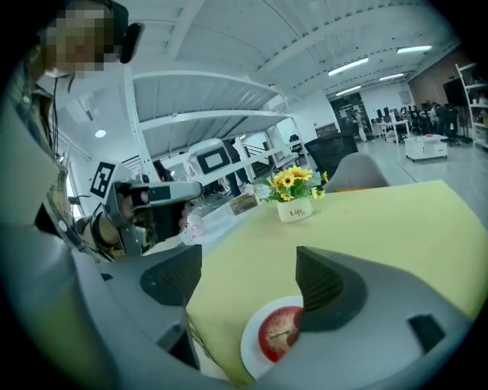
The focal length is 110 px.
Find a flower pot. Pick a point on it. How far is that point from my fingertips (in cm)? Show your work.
Where the fingertips would meet: at (239, 245), depth ≈ 10.7 cm
Flower pot: at (294, 208), depth ≈ 36.0 cm
Ahead = object depth − fingertip depth = 36.0 − 10.7 = 25.3 cm
Right of the fingertips ≈ 16.4 cm
Down from the fingertips ≈ 0.4 cm
Straight-line distance = √(ahead² + right² + down²) = √(25.3² + 16.4² + 0.4²) = 30.2 cm
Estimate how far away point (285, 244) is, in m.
0.297
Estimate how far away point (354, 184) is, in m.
0.657
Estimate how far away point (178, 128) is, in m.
0.685
